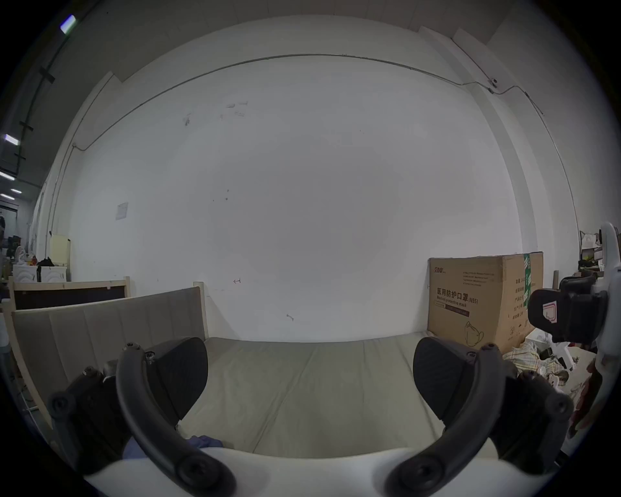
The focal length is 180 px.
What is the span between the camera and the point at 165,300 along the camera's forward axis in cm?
69.9

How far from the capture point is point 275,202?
111.3 centimetres

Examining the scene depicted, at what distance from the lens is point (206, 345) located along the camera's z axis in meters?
0.901

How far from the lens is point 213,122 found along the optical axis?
1.183 metres

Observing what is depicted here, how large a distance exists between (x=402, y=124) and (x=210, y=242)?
168.0cm

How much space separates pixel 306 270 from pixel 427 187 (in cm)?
102.1

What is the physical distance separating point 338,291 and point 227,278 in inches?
27.64

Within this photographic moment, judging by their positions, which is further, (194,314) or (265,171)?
(265,171)

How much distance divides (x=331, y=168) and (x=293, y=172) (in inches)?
9.65

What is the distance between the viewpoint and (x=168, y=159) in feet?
3.861

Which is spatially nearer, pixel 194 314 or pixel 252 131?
pixel 194 314

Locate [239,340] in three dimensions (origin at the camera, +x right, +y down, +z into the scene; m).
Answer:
(-0.456, 0.587, 1.035)

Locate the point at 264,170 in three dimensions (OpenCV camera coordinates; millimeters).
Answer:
(-307, -530, 1132)

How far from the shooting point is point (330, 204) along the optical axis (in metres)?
1.101

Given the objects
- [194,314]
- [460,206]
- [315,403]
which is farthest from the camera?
[460,206]

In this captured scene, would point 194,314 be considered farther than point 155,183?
No

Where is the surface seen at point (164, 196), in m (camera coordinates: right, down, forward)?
(-1.189, -0.430, 1.150)

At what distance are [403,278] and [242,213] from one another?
1.105m

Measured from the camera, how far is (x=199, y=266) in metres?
1.100

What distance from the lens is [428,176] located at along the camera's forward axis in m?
1.088

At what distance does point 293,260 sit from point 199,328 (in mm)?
750

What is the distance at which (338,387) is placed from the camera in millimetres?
579

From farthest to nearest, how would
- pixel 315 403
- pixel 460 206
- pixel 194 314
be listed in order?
pixel 460 206 > pixel 194 314 > pixel 315 403
